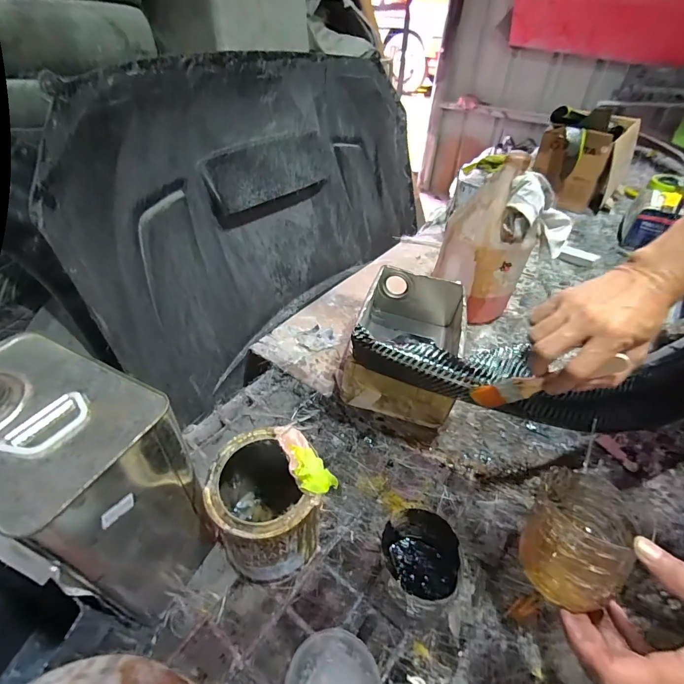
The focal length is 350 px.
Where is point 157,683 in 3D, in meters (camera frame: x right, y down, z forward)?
(-0.095, 0.177, 0.182)

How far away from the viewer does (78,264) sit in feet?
2.875

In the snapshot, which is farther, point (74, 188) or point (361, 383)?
point (74, 188)

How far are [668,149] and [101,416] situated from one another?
6.503 feet

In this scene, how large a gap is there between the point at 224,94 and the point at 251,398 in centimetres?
113.3

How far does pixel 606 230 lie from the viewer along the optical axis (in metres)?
1.034

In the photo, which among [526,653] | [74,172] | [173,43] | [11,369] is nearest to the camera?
[11,369]

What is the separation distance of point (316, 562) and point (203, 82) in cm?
132.2

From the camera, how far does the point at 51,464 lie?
21.4cm

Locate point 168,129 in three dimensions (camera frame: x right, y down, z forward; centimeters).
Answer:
(-51.6, -63.2, 104.7)

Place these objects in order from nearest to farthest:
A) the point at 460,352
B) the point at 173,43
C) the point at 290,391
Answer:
the point at 460,352
the point at 290,391
the point at 173,43

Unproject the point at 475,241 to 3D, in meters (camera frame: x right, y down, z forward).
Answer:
(0.228, -0.172, 0.598)

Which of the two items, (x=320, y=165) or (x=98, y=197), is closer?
(x=98, y=197)

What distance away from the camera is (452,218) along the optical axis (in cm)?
64.8

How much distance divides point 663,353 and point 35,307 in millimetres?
1574

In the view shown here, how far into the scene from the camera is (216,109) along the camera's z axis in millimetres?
1162

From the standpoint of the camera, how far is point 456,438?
0.510 meters

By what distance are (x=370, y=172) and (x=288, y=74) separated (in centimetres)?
64.7

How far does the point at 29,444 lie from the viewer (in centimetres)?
22.0

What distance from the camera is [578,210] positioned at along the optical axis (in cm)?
112.0

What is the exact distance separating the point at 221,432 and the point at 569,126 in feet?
3.811

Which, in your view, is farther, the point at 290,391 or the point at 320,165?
the point at 320,165

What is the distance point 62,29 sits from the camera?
955mm
